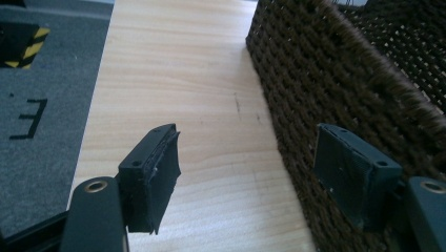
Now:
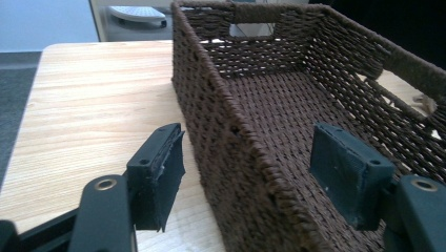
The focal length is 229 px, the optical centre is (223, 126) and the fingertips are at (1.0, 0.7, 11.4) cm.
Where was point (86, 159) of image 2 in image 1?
[164, 103]
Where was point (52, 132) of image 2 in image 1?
[130, 71]
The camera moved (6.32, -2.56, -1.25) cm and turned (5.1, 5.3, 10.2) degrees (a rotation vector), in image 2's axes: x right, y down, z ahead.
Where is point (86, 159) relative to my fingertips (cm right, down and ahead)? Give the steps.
Same point in image 1: (164, 103)
Lens distortion: small
Without the rotation = (164, 103) rotated by (-5.1, -5.3, -10.2) degrees = (140, 136)
Disparity in x = 140 − 86 = 54 px
Pixels from centre = 140 − 223 = -83 px
Depth = (focal length × move right − pixels from centre × move ahead) ÷ disparity = (229 × 6.32 − (-83) × (-1.25)) ÷ 54 = (1447.28 − 103.75) ÷ 54 = 1343.53 ÷ 54 = 24.9 cm
Right of the camera = (x − centre x) × depth ÷ focal length = (86 − 223) × 24.9 ÷ 229 = -14.9 cm
Down from the camera = (y − centre y) × depth ÷ focal length = (159 − 126) × 24.9 ÷ 229 = 3.6 cm
From the fingertips = (right, down, depth) − fingertips = (-14.9, 3.6, 24.9) − (1.0, 0.7, 11.4) = (-15.9, 2.9, 13.5) cm
Is that point where the fingertips would close? no
